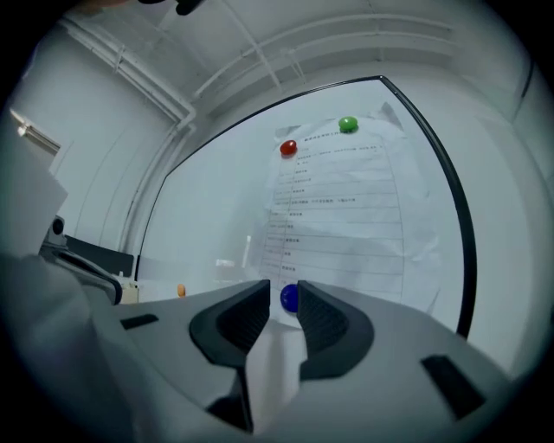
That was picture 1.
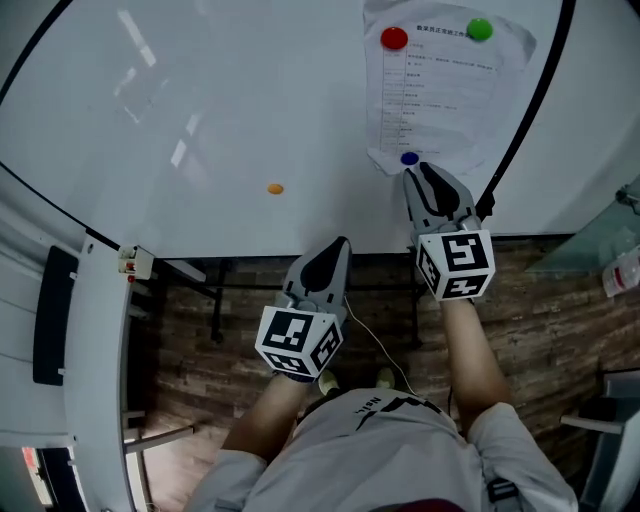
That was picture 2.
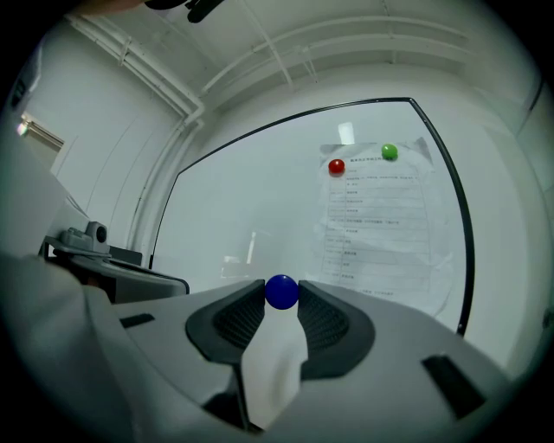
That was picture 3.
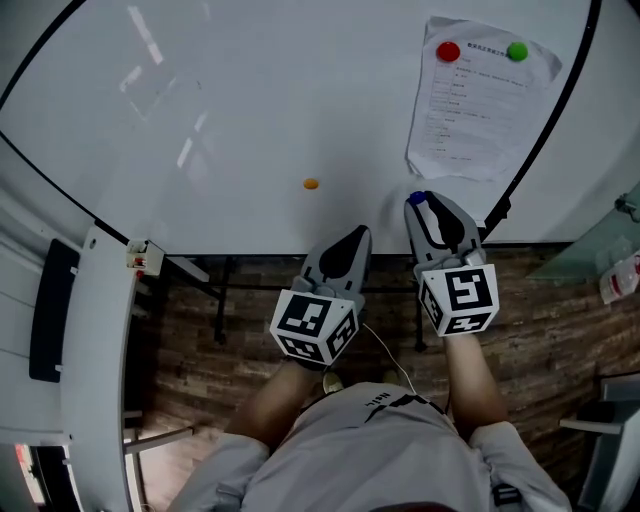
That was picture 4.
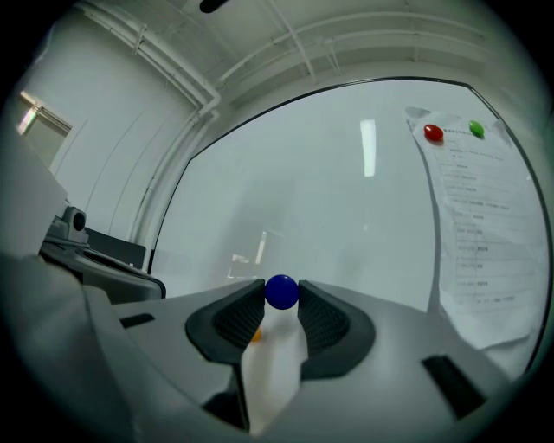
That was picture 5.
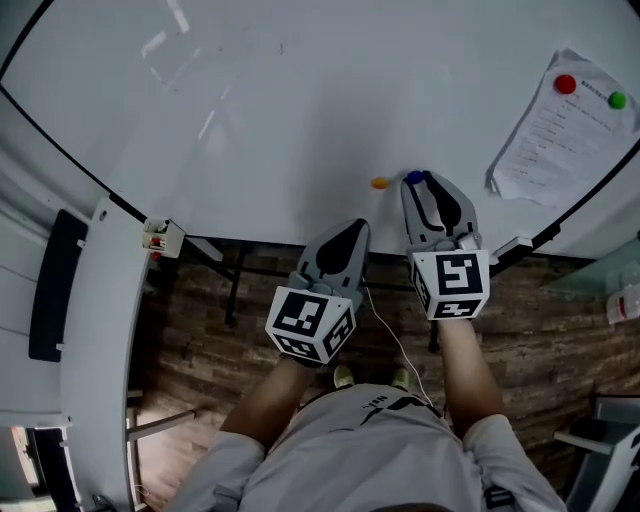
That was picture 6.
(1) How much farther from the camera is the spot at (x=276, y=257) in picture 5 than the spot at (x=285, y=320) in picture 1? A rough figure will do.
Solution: 39 millimeters
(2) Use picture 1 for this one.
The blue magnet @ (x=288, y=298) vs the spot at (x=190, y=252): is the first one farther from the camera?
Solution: No
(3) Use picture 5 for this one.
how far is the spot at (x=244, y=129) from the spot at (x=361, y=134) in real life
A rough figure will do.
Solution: 359 millimeters
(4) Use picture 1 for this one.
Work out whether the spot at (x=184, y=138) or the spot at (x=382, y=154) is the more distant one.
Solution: The spot at (x=184, y=138)
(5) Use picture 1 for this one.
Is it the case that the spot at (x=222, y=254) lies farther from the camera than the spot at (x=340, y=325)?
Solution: Yes
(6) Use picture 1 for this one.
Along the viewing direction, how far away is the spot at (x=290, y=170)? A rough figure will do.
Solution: 190 millimeters
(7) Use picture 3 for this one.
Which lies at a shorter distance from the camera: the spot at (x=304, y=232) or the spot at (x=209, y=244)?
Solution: The spot at (x=304, y=232)
